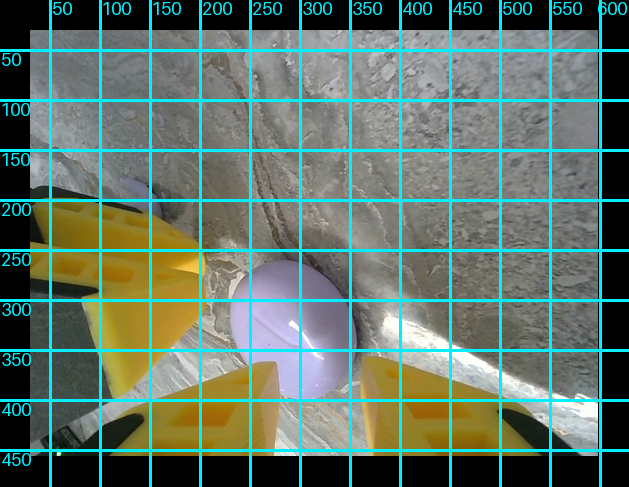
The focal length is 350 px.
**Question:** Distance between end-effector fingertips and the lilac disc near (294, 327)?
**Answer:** 0.7 inches

